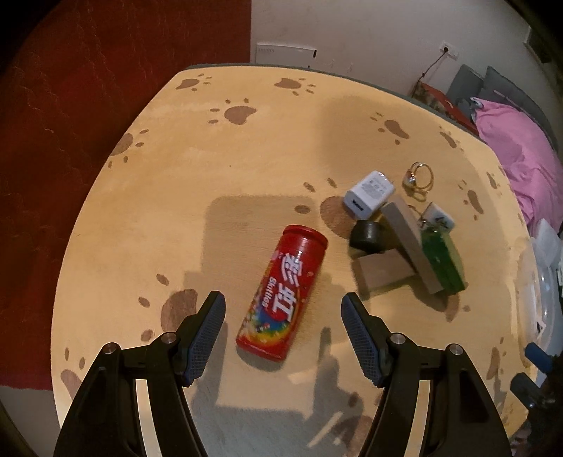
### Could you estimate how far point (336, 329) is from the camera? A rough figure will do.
approx. 0.15 meters

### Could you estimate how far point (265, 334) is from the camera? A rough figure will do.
approx. 0.12 meters

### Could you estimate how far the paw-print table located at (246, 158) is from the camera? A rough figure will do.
approx. 0.20 meters

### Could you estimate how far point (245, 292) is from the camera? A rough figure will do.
approx. 0.15 meters

